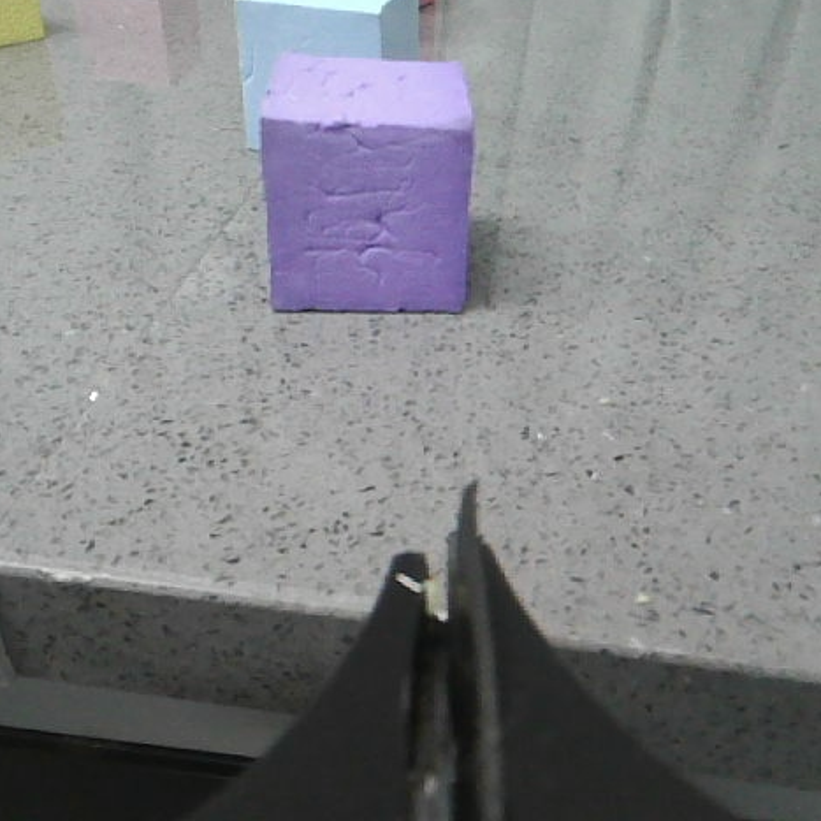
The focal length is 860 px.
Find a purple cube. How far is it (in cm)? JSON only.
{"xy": [368, 183], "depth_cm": 24.1}
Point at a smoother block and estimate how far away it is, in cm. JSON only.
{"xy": [326, 30], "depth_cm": 33.3}
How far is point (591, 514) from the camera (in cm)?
19.8
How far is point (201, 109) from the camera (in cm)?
40.8
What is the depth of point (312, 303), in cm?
26.2
